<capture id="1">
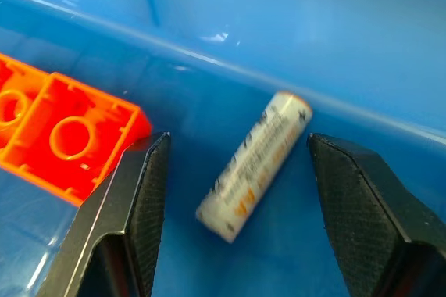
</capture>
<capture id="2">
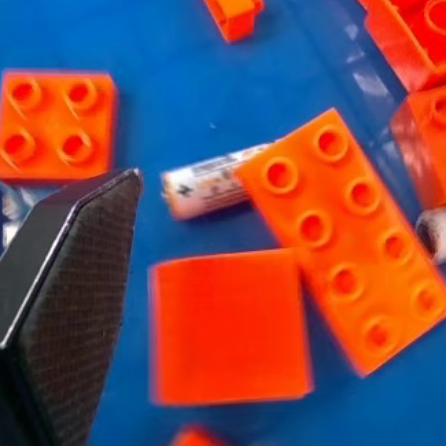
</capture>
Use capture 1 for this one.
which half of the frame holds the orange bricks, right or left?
left

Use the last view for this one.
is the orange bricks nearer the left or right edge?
right

